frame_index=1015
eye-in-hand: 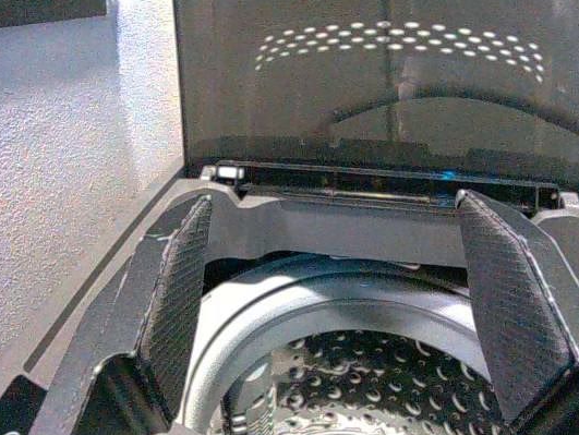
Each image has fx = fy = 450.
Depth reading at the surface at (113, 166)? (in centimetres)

About 61 cm

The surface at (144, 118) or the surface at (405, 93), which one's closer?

The surface at (405, 93)

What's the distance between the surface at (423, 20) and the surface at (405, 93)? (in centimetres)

About 7 cm

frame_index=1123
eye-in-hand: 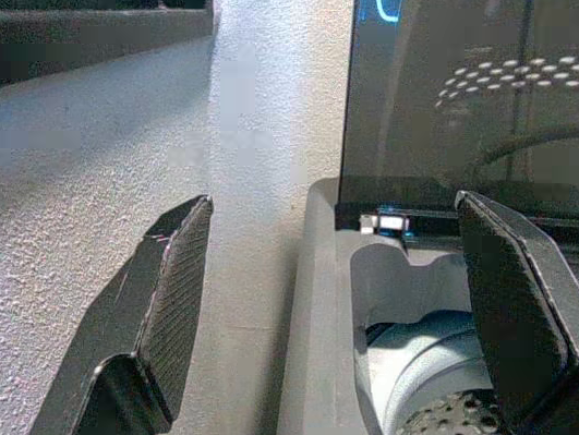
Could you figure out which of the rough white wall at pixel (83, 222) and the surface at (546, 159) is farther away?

The surface at (546, 159)

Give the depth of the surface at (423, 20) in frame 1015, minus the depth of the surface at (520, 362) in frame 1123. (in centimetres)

30 cm

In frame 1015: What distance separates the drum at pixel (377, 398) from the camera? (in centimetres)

About 66 cm

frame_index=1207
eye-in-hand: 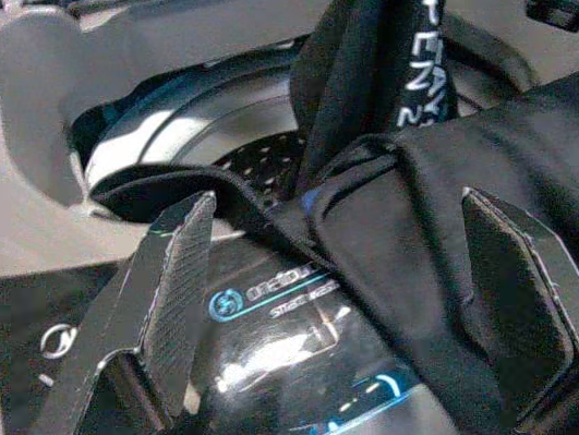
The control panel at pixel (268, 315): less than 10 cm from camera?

No

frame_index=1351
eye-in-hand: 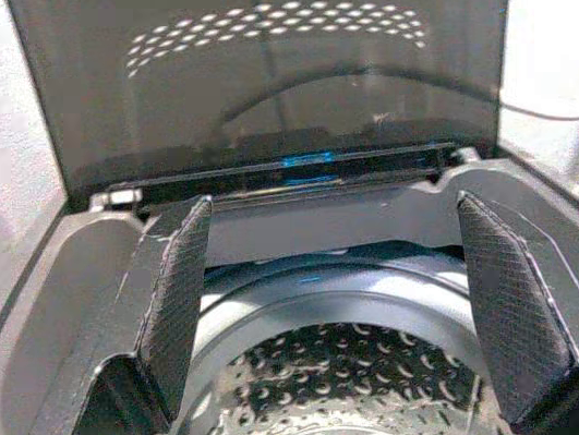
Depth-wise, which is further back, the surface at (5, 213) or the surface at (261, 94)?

The surface at (5, 213)

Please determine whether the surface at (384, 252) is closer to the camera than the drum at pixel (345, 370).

Yes

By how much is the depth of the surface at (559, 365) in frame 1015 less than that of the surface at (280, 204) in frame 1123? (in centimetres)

53 cm

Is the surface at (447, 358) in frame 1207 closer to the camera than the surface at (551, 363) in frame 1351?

No

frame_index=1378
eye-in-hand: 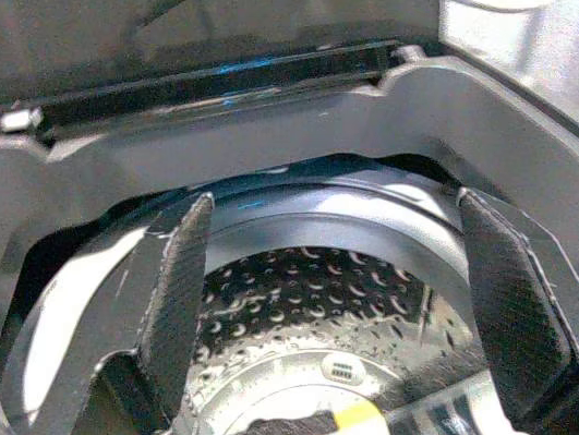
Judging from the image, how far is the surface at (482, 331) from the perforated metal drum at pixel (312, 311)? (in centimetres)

About 59 cm

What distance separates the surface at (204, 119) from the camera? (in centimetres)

About 37 cm

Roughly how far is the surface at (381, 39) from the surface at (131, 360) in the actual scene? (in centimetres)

About 39 cm

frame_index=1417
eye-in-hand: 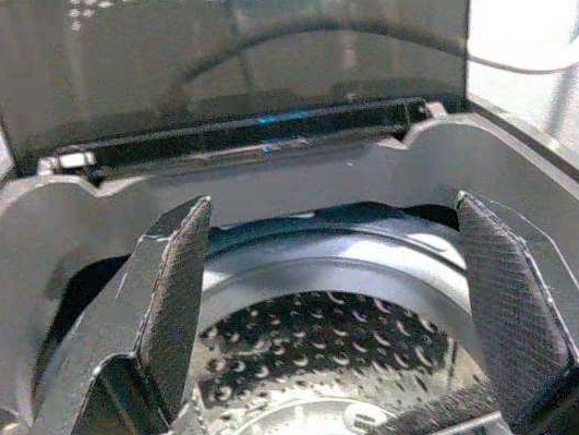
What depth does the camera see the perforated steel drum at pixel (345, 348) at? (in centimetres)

About 62 cm

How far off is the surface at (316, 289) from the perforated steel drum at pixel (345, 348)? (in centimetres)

About 13 cm

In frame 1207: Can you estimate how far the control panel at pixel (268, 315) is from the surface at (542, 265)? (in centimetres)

About 10 cm

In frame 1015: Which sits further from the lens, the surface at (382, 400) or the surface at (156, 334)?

The surface at (382, 400)

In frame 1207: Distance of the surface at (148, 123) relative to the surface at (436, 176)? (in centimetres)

About 33 cm

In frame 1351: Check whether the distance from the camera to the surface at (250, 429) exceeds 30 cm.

Yes

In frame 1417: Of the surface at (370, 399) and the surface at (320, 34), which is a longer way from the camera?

The surface at (370, 399)

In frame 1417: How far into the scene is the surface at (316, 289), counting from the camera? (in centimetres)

About 54 cm

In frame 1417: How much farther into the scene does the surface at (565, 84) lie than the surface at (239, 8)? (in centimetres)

About 26 cm

